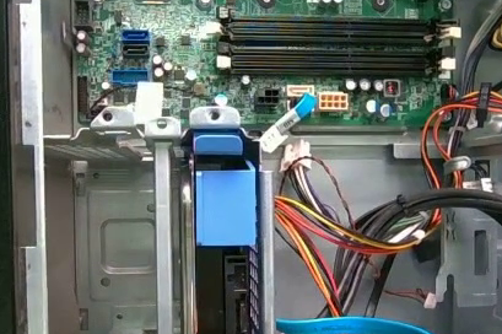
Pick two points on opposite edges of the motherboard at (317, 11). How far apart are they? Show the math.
True span ≈ 24.3 cm
Endpoints: (74, 11), (452, 11)
Apparent span = 452 − 74 = 378 px
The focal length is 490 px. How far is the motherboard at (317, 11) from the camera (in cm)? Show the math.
Depth = focal length × true span / apparent span = 490 × 24.3 / 378 = 31.5 cm
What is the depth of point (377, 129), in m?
0.33
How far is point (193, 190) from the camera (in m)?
0.17
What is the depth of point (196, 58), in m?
0.30
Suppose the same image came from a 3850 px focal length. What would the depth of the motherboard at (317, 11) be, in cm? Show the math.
Depth = focal length × true span / apparent span = 3850 × 24.3 / 378 = 247.5 cm
